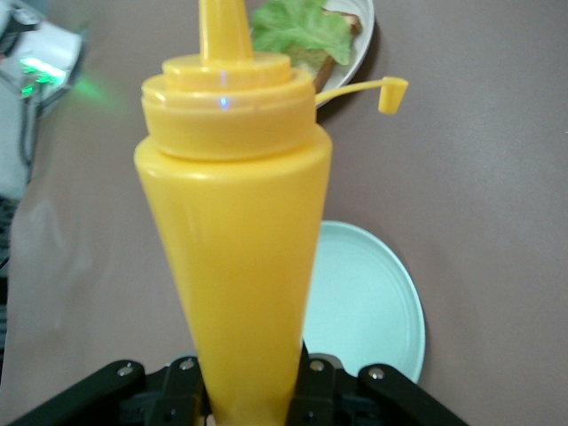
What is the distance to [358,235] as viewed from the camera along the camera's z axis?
32.8cm

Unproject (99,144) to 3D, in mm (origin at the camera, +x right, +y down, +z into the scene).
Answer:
(-382, -144, 699)

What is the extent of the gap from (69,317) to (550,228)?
0.710 m

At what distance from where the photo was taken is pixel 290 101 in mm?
80

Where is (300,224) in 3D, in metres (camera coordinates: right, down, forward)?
(0.004, 0.003, 0.091)

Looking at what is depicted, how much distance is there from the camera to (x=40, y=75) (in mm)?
831

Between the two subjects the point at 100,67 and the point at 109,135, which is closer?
the point at 109,135

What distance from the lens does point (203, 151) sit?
8.0 cm

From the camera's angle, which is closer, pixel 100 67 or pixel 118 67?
pixel 118 67

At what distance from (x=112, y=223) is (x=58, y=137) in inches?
15.01

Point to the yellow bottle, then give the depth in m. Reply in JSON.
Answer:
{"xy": [235, 240], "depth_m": 0.087}

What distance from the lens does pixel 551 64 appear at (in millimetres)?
293

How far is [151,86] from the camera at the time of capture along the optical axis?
0.080 m

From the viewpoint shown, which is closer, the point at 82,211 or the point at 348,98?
the point at 348,98

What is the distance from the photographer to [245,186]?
0.266ft

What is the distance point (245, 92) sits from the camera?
0.078m

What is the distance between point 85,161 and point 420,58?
0.667 metres

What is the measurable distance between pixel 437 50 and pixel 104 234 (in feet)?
1.920
